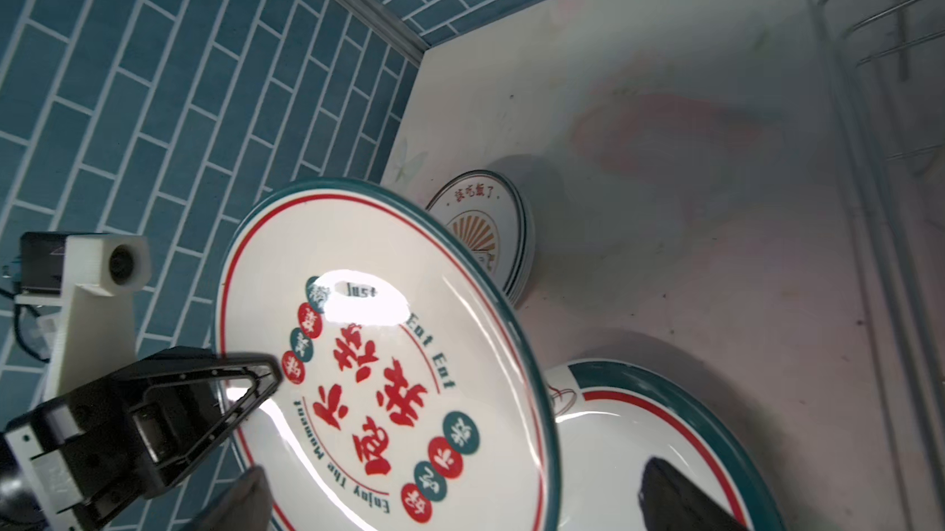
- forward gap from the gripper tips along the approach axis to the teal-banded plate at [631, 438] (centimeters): 13.2
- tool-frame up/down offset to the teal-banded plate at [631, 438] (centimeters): down: 14.3
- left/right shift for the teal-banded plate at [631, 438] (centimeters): right: 13.5
